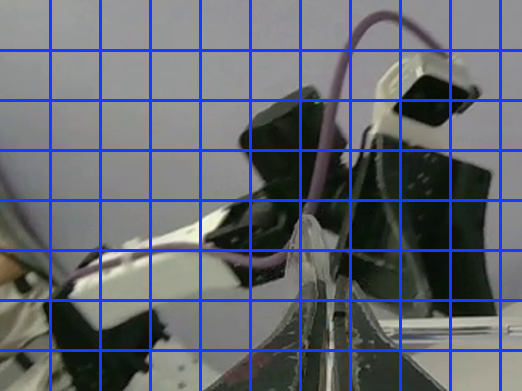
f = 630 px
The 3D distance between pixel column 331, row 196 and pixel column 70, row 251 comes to 60 cm.
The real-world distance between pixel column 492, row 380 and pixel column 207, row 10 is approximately 62 cm.
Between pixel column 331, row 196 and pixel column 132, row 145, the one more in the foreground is pixel column 331, row 196.
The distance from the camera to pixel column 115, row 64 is 85 cm.
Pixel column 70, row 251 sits 95 cm from the camera.
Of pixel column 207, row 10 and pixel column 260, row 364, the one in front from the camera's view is pixel column 260, row 364.
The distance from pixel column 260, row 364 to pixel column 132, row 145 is 82 cm.
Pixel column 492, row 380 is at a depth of 80 cm.
